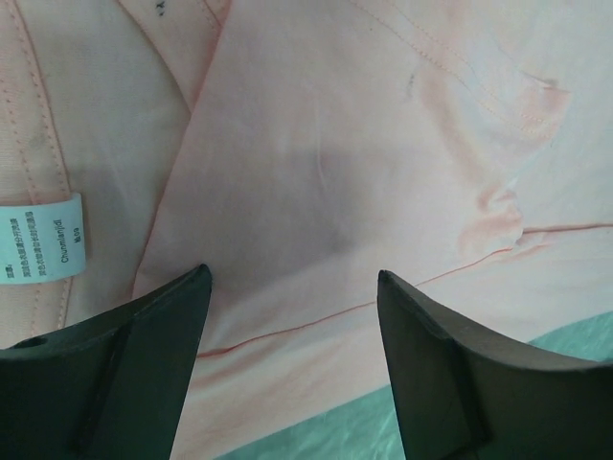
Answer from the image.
larger camera distance the salmon-peach t-shirt @ (365, 144) or the small white label @ (44, 235)	salmon-peach t-shirt
nearest to cam (the spot at (555, 190)|the spot at (472, 229))	spot at (472, 229)
measured depth of the spot at (112, 48) (cm)	11
the spot at (477, 140) distance from viewpoint (cm)	18
camera-to-spot at (235, 189) distance (cm)	14
depth of the spot at (169, 280) (cm)	15
